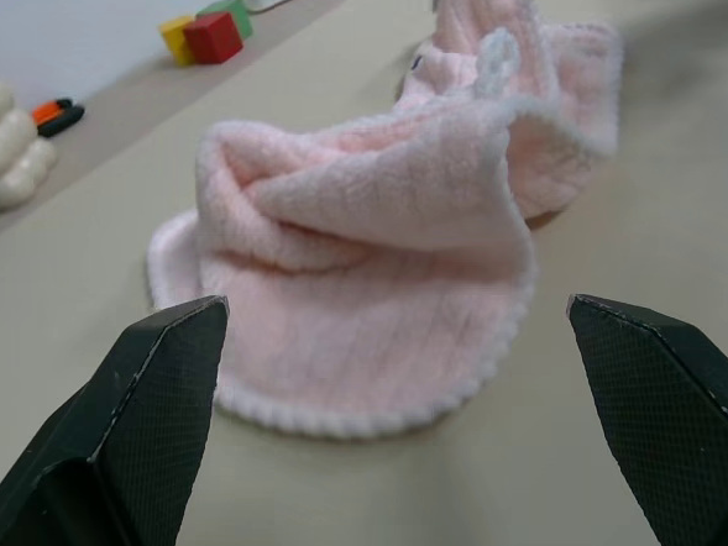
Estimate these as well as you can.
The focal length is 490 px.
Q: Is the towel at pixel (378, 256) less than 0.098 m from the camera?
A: No.
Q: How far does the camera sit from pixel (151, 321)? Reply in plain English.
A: That's 0.079 m.
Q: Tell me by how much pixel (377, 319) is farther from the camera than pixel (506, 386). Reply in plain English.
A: 0.033 m.
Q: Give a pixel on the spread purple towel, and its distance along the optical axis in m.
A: I don't see any spread purple towel in this image.
